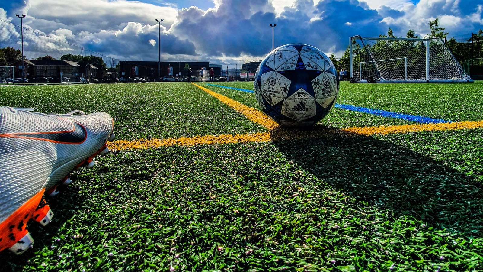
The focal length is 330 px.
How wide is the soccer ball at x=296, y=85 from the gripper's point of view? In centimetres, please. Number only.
20.9
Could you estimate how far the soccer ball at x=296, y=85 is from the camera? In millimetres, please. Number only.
781
